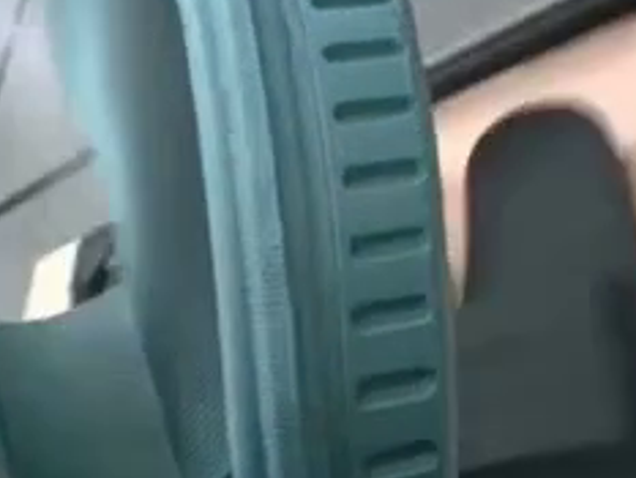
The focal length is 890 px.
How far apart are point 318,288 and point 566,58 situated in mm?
542

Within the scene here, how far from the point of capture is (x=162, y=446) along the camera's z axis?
0.507 ft

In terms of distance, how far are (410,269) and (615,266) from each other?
1.161ft

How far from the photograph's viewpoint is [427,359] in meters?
0.069

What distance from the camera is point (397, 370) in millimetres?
68

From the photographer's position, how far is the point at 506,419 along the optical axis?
0.363 meters

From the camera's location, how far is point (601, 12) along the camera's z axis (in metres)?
0.563

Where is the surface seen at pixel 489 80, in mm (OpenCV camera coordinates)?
(112, -103, 608)

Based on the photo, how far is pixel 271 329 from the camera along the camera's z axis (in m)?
0.065

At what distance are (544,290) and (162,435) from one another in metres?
0.261

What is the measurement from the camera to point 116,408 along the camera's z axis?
0.155 meters

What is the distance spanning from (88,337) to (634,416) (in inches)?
9.87

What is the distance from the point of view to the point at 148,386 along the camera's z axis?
0.159m

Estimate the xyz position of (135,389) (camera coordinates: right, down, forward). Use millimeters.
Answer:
(-34, 28, 158)

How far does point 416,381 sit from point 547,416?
0.301 m

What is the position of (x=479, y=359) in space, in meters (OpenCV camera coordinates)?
(0.069, 0.053, 0.383)

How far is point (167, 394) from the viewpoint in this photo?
156 mm
